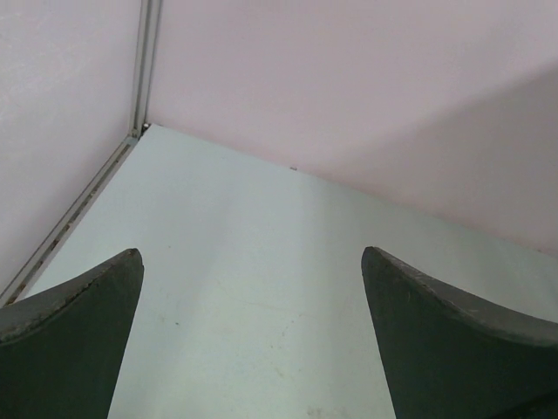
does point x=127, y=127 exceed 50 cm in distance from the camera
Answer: yes
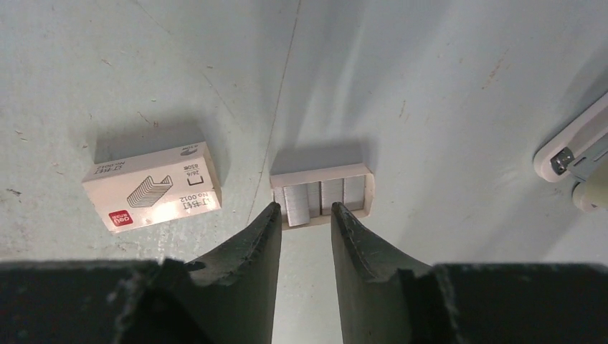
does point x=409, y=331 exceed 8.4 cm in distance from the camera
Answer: no
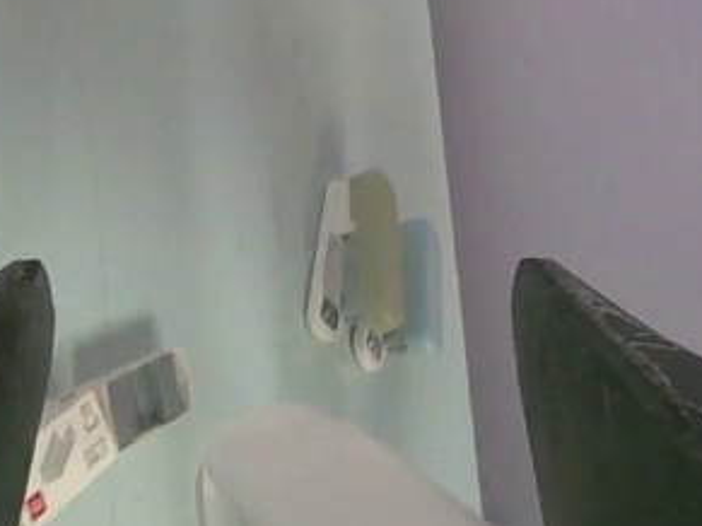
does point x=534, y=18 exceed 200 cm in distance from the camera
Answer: no
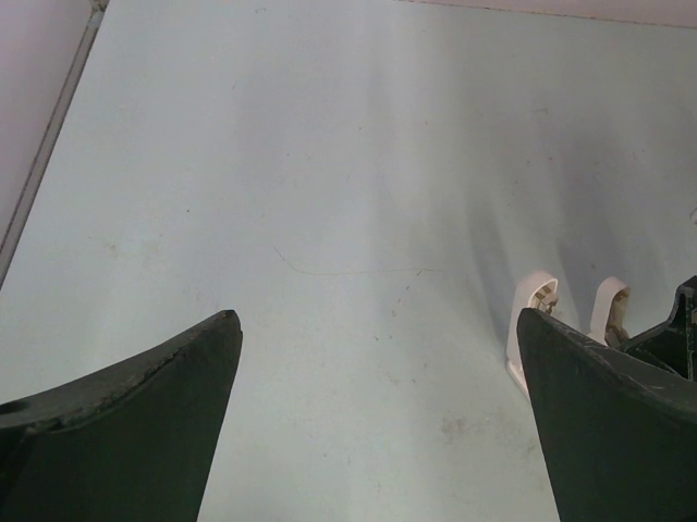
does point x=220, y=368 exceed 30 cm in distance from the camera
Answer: no
